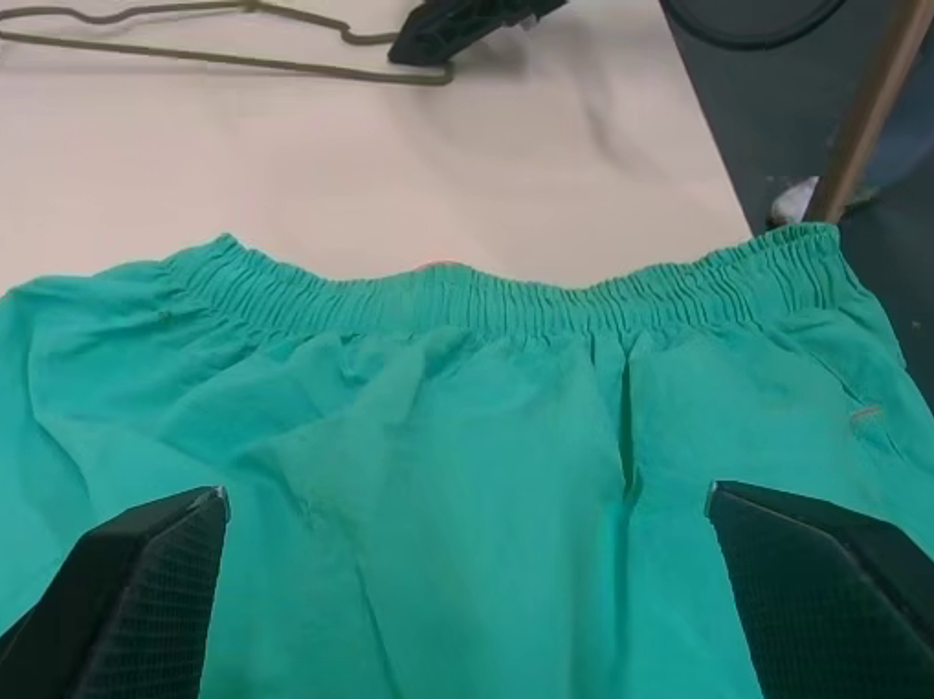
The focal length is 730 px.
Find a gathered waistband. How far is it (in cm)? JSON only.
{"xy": [789, 270], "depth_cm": 21.8}
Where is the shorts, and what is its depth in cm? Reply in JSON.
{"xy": [479, 665], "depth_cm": 15.5}
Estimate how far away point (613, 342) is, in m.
0.214
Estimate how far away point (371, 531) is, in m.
0.174
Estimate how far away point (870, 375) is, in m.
0.201
